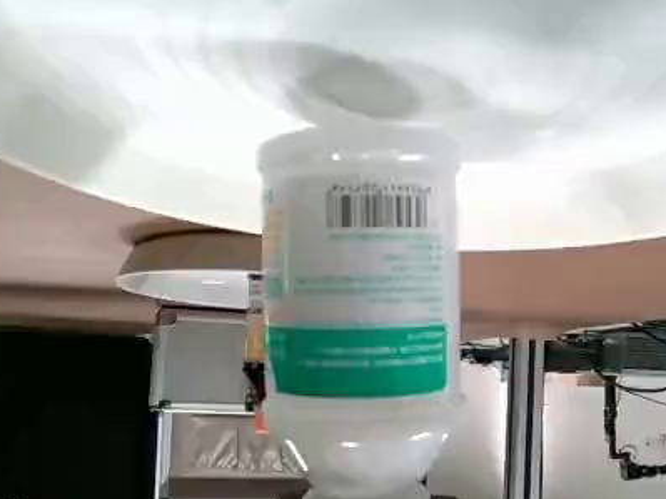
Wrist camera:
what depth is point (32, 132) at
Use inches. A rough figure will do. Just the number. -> 6
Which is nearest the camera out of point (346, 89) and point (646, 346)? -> point (346, 89)
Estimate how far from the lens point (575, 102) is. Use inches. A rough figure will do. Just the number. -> 6
